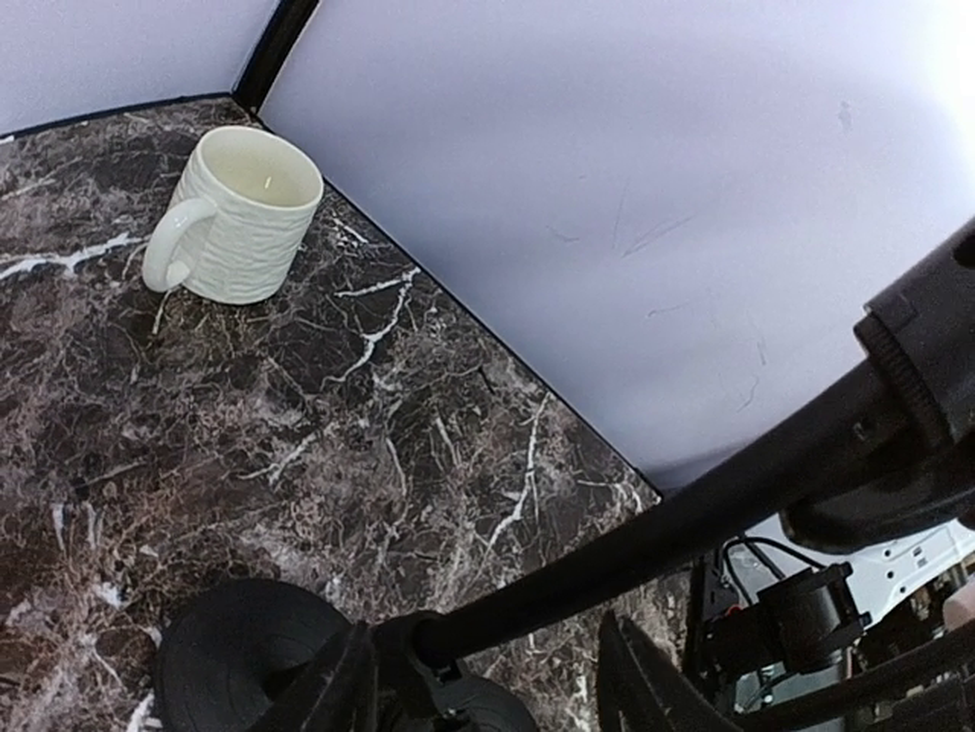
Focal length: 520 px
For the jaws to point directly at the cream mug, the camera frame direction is up.
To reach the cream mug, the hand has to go left.
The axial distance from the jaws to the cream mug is 0.23 m.
